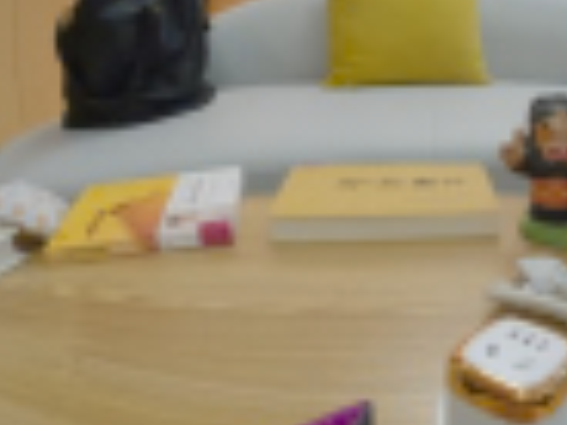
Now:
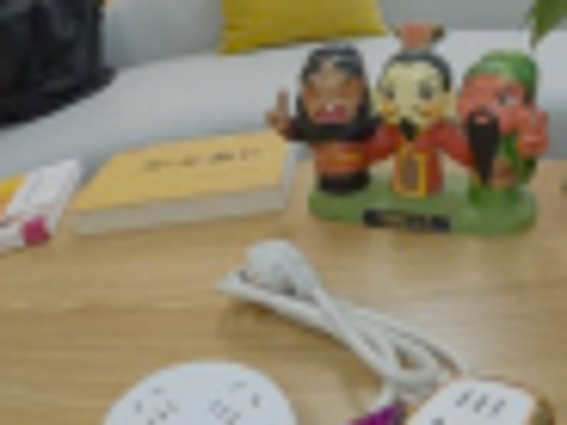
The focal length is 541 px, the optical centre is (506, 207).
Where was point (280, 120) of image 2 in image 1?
[515, 154]
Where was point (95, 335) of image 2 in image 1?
[341, 335]
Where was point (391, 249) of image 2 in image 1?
out of view
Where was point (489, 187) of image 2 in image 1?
out of view
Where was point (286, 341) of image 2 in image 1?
hidden
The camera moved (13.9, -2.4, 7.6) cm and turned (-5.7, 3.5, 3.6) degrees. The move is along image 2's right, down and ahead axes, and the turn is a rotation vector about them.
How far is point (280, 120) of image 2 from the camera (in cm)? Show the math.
In image 1: (515, 154)
Lens distortion: too large to triangulate
Depth by eye ≈ 36.9 cm
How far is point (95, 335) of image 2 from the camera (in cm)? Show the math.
In image 1: (341, 335)
Lens distortion: too large to triangulate
Depth by eye ≈ 26.3 cm
